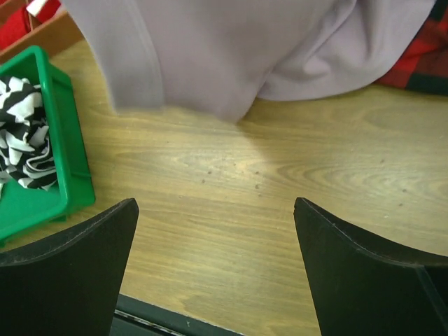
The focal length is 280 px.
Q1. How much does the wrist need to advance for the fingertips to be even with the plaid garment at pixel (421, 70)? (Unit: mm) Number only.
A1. 165

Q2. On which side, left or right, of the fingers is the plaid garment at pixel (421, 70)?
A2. right

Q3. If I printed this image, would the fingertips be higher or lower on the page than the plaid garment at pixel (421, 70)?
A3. lower

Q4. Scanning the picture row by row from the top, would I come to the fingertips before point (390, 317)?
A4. yes

